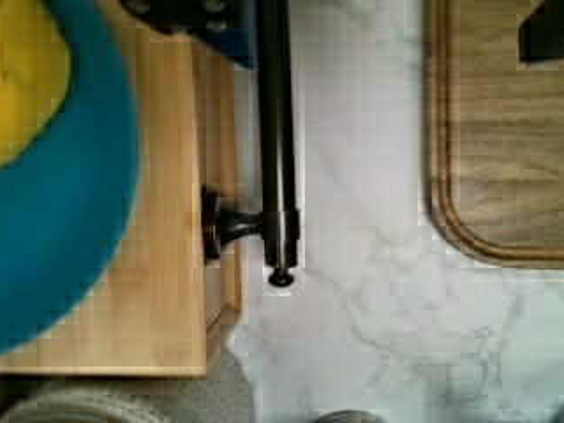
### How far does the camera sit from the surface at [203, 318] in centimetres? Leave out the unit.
30.0

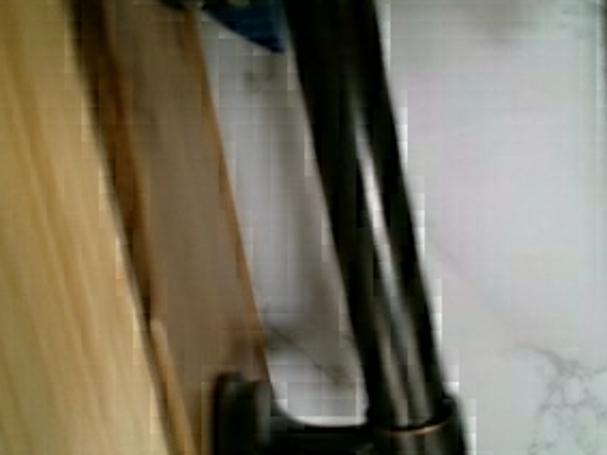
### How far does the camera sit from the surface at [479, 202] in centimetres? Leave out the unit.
24.4

